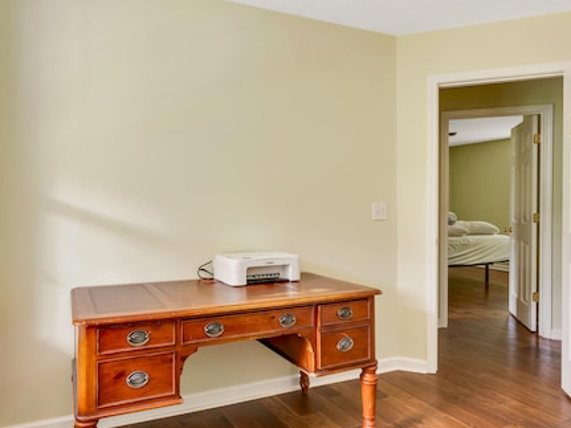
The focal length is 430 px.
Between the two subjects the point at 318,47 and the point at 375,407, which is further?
the point at 318,47

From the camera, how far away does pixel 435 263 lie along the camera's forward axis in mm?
3025

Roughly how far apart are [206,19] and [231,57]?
247 millimetres

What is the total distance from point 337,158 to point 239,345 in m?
1.32

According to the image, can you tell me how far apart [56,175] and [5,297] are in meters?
0.62

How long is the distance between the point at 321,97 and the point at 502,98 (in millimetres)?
2115

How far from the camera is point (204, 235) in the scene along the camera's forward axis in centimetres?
241

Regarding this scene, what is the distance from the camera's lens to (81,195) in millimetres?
2062

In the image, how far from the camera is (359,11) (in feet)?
8.80

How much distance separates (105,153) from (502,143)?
8296mm

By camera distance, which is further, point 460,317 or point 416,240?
point 460,317

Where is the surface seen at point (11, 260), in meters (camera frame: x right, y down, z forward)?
(-1.29, 0.22, 1.92)

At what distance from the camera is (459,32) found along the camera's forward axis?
9.70ft

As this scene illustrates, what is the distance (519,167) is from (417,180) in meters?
2.00

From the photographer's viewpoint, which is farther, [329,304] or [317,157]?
[317,157]

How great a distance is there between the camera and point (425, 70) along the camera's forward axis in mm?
3019

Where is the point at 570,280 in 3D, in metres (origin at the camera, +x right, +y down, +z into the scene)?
(1.63, 0.38, 2.67)

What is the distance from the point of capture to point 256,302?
6.12 feet

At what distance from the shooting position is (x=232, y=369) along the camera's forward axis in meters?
2.47

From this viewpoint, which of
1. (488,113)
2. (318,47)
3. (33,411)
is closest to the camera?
(33,411)

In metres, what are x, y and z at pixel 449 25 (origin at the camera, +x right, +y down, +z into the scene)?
(1.06, -1.23, 2.93)

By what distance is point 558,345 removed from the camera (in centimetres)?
370

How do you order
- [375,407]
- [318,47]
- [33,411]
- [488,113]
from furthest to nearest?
[488,113], [318,47], [375,407], [33,411]
